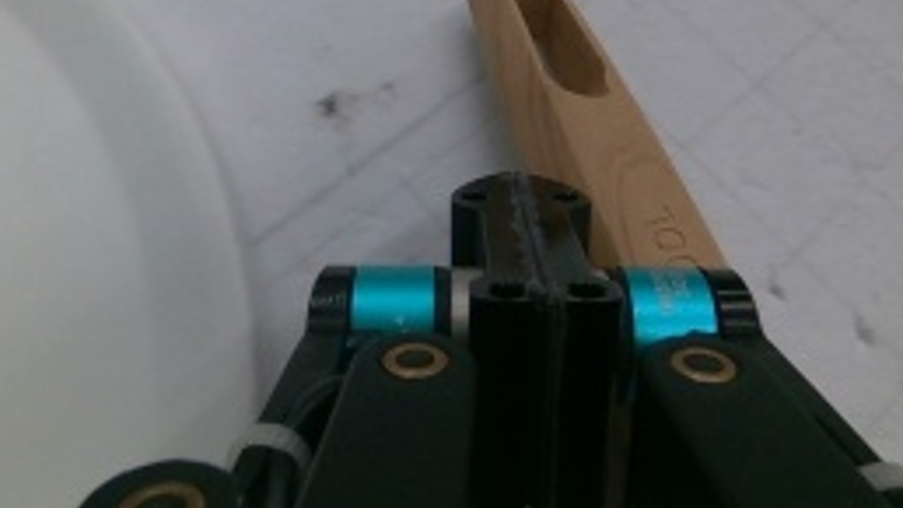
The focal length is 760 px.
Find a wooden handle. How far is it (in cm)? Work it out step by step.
Pixel: (582, 131)
Opposite edges: (526, 166), (634, 101)
Apparent size = √((634 - 526)² + (166 - 101)²) = 126 px
True size ≈ 1.6 cm
Depth = focal length × true size / apparent size = 760 × 1.6 / 126 = 9.7 cm
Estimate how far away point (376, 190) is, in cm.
11.7
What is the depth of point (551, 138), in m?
0.095
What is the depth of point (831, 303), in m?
0.115
